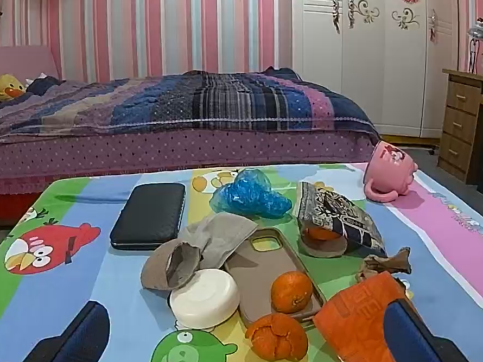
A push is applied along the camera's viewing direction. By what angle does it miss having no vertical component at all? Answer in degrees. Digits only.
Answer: 23
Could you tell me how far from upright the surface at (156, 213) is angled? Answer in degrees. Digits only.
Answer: 89
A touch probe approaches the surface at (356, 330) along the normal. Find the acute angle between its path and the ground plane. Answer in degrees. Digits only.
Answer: 31
